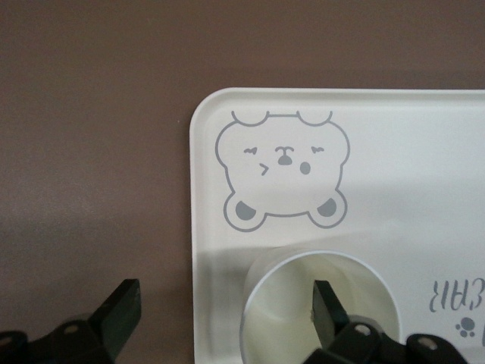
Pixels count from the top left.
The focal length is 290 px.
the tray at (401, 159) depth (from camera) = 9 inches.
fingertip offset to the cup at (287, 304) = Right by 2 inches; down by 1 inch; forward by 2 inches.
L/R of the tray at (401, 159) w.r.t. gripper = Right.
the tray at (401, 159) vertical misalignment, end effector frame = Up by 3 inches.
